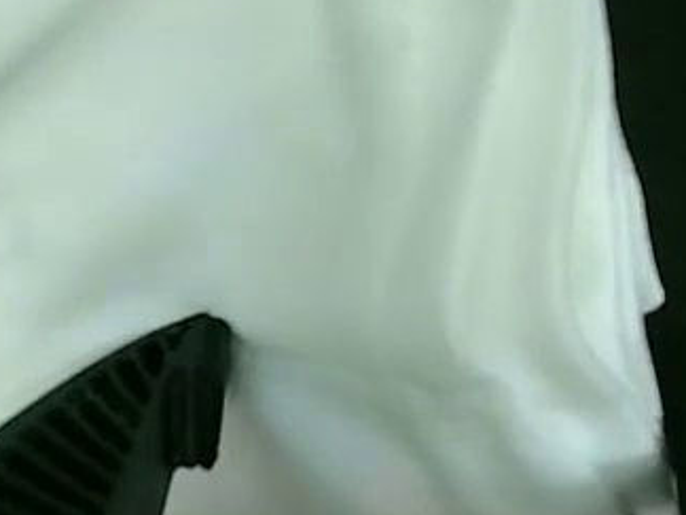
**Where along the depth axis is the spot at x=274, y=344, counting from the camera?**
Around 14.4 centimeters.

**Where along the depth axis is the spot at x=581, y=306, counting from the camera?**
Around 14.1 centimeters.

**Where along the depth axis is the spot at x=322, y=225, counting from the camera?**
Around 13.9 centimeters.

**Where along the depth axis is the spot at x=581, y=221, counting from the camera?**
Around 14.0 centimeters.

